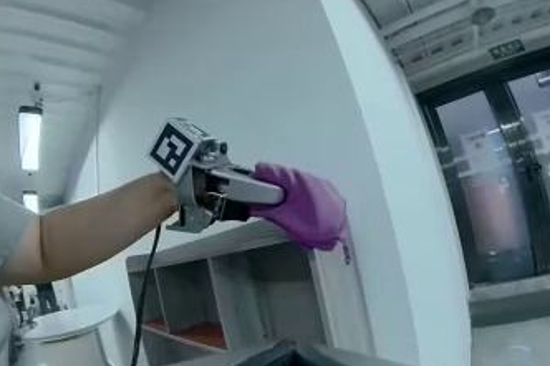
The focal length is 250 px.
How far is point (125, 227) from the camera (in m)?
0.32
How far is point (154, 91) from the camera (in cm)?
96.8
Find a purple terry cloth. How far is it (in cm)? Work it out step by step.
Pixel: (312, 214)
Edges: (287, 233), (310, 174)
Size in pixels = √((310 - 287)² + (233 - 174)²) = 63 px
Physical size ≈ 8.7 cm
Depth = focal length · physical size / size in pixels = 250 · 8.7 / 63 = 34.5 cm
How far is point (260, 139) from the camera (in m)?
0.59
